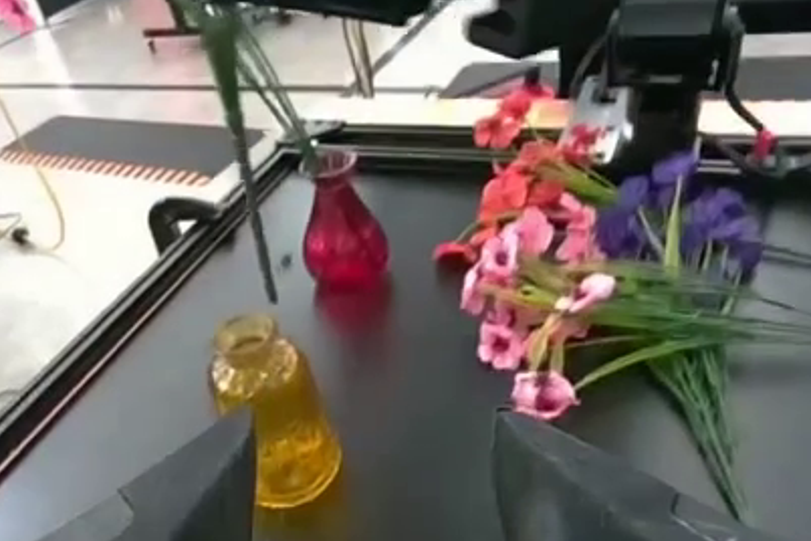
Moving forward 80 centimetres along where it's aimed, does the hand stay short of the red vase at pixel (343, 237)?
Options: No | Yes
No
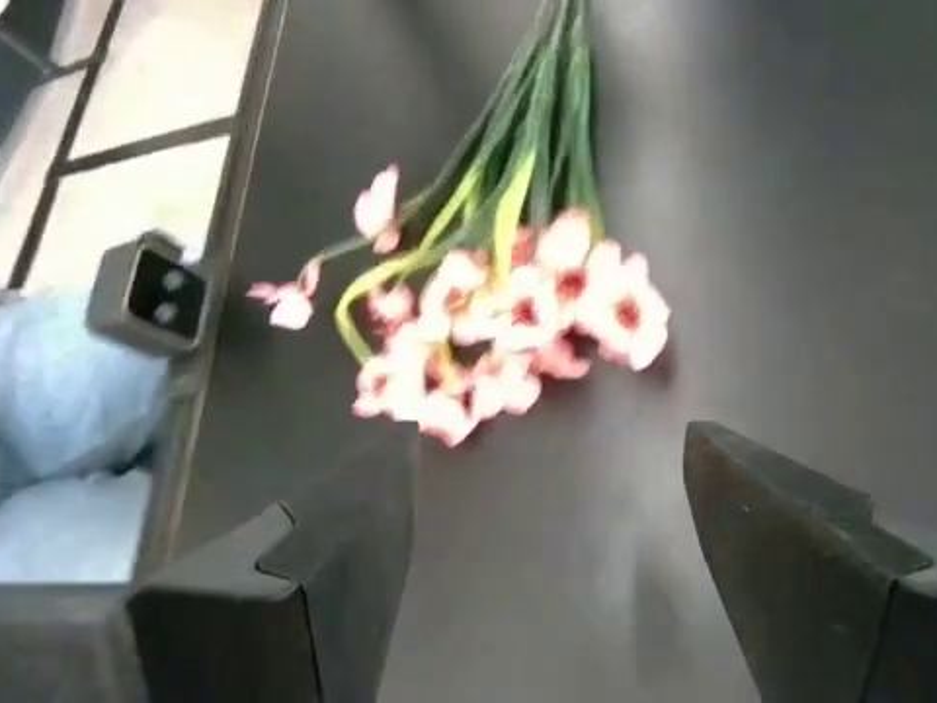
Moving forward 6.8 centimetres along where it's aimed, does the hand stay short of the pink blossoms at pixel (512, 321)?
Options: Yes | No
Yes
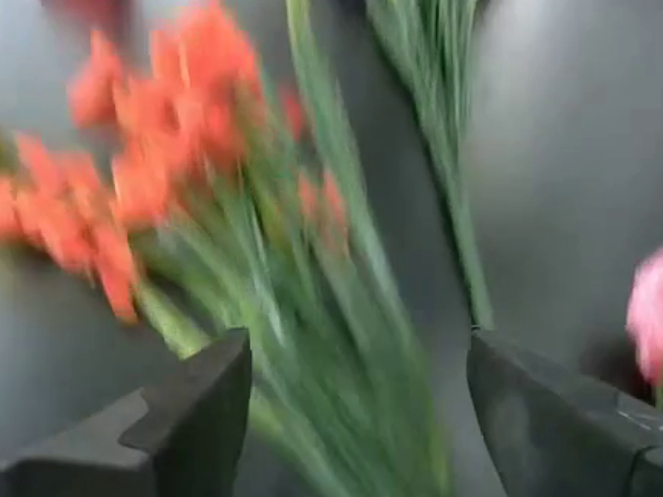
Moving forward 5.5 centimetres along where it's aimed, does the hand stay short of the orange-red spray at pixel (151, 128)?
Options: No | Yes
Yes
